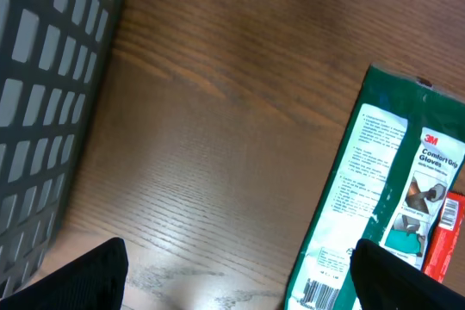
**Suppose another picture is butted against this photo's left edge. Is the green pack nearer that shared border than the opposite edge?**
no

**Gust hitting the green pack on its outward-facing side: would it move left or right in the photo?**
left

